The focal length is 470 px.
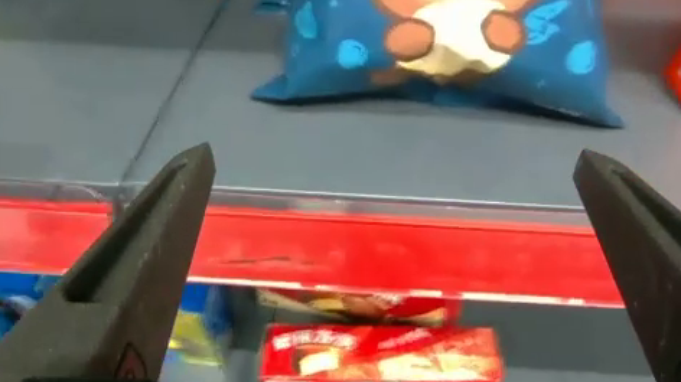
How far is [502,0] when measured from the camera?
20.9 cm

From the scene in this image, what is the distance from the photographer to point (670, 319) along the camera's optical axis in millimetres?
84

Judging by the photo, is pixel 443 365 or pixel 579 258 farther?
pixel 443 365

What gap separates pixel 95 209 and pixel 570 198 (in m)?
0.226

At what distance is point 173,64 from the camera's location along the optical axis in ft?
0.982

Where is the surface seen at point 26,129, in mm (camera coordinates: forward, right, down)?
(260, -168, -34)

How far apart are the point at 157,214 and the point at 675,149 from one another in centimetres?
26.8

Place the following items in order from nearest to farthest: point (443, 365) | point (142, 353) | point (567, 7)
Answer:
point (142, 353) < point (567, 7) < point (443, 365)

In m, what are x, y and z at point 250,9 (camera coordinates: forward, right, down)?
(0.346, -0.066, -0.134)

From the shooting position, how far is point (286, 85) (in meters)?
0.258

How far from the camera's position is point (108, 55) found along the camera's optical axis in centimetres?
30.7

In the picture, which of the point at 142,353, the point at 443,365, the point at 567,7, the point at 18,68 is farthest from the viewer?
the point at 443,365

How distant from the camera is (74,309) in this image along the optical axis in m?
0.075

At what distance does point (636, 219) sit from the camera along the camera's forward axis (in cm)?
9.4

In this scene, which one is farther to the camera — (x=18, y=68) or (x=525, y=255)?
(x=18, y=68)

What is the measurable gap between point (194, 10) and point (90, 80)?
9.5 cm

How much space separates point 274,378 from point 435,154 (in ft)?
1.108

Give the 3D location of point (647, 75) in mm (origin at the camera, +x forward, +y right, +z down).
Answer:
(295, 200, -75)

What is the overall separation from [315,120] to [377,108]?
1.44 inches

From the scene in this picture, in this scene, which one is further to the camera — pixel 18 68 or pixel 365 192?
pixel 18 68

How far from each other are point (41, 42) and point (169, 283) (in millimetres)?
298

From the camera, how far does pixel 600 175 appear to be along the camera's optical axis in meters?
0.108

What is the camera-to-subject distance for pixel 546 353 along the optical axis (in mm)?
602
